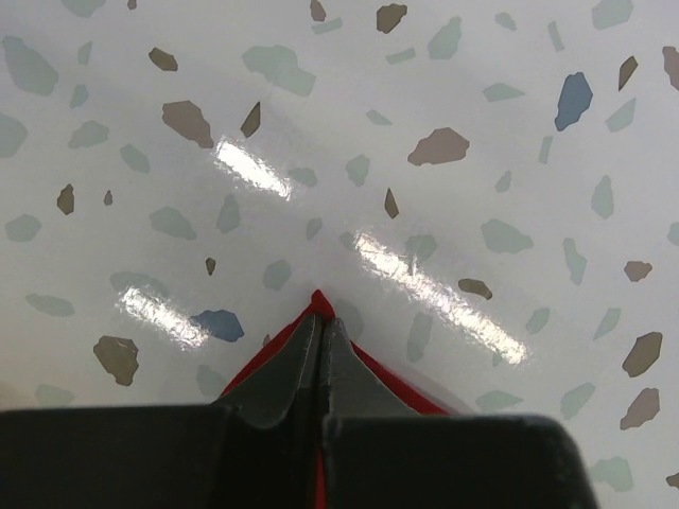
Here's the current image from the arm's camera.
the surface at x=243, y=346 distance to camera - 152mm
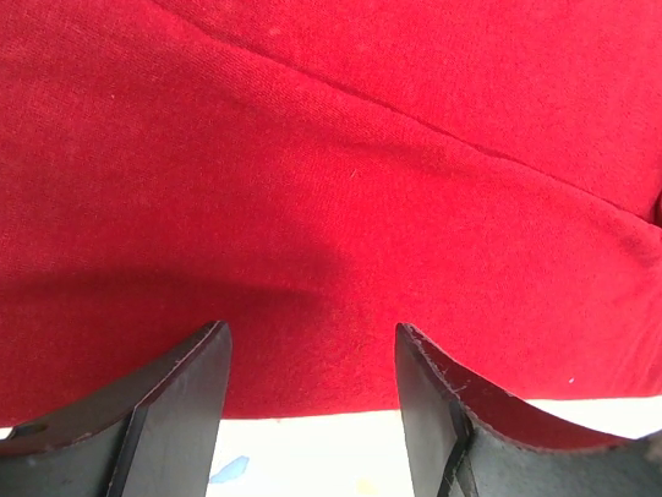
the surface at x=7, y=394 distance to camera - 126mm
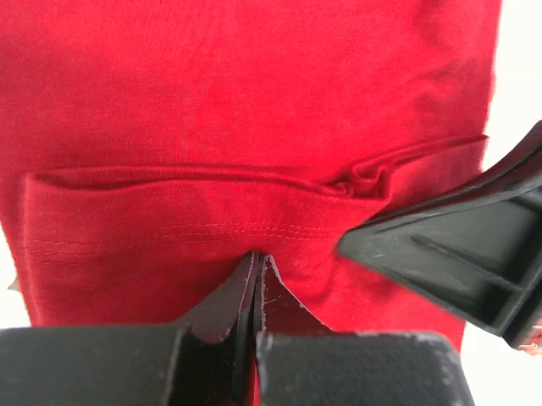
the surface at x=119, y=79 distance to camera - 106mm
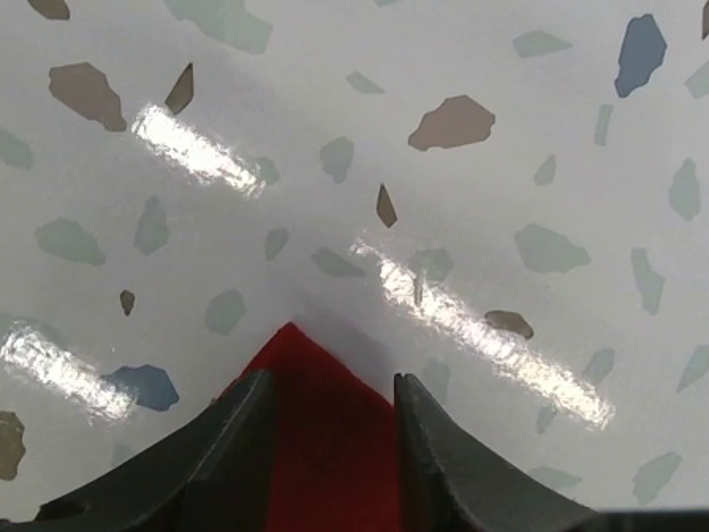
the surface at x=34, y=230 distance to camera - 151mm
